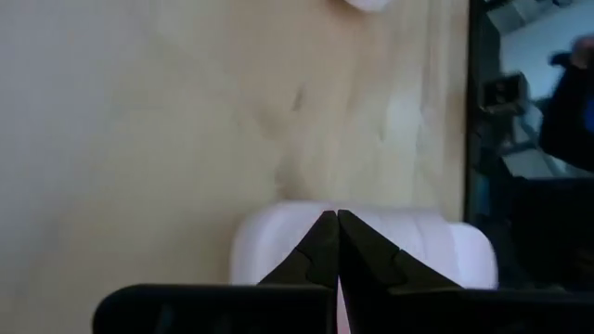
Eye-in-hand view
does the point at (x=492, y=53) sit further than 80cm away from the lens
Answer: no
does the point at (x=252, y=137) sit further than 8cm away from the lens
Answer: yes
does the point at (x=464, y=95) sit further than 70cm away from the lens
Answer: no
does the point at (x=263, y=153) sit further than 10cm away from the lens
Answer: yes
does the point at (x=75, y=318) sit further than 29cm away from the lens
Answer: no
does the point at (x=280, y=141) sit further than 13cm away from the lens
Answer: yes
